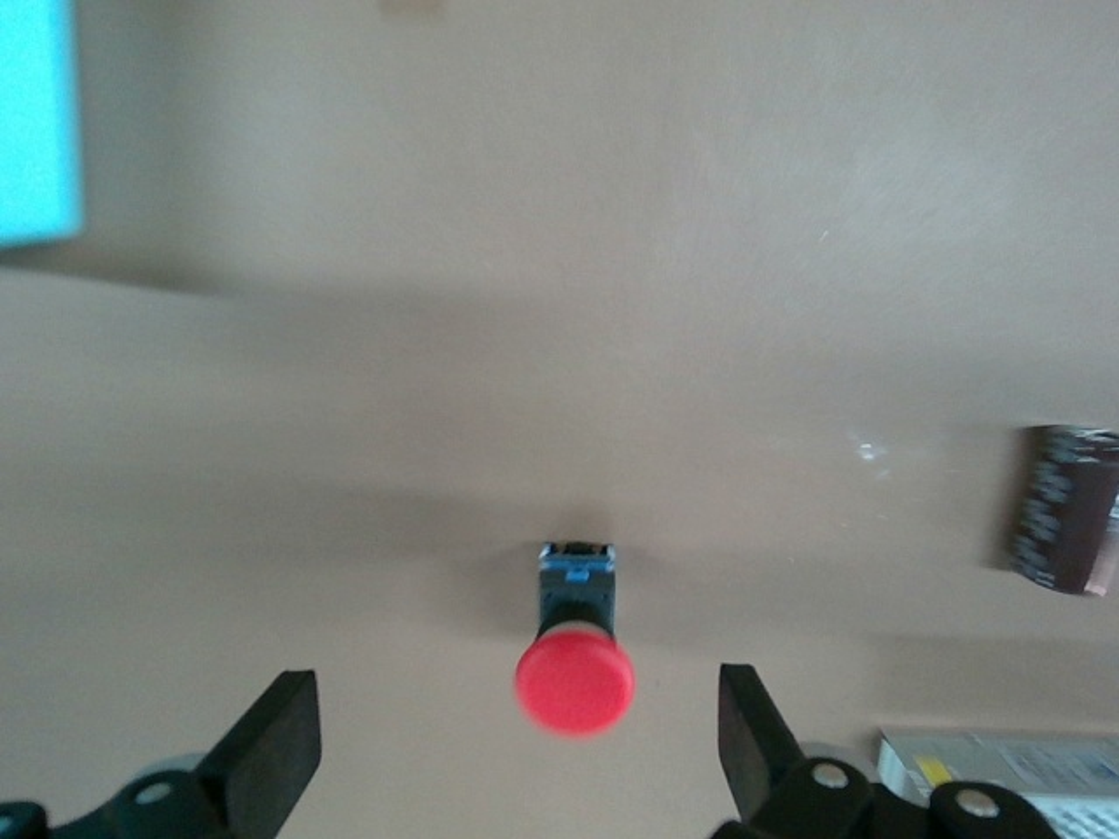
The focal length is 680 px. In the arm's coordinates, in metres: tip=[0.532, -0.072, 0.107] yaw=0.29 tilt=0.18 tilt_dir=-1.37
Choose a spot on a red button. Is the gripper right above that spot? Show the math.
Red button: pixel (576, 661)
Where the gripper would land: (544, 501)
Error right in the picture: about 0.013 m
Error up in the picture: about -0.026 m
Picture right, in the arm's axes = (cos(yaw), sin(yaw)) = (cos(0.29), sin(0.29)) = (0.958, 0.286)
Picture up, in the arm's axes = (-sin(yaw), cos(yaw)) = (-0.286, 0.958)
Move = error right * picture right + error up * picture up = 0.013 * (0.958, 0.286) + (-0.026) * (-0.286, 0.958) = (0.020, -0.021) m
New position = tip + move = (0.532, -0.072) + (0.020, -0.021) = (0.552, -0.093) m
Distance to move = sqrt(0.020^2 + (-0.021)^2) = 0.029 m
Lined up (within 0.02 m)? 0.029 >= 0.02, so no
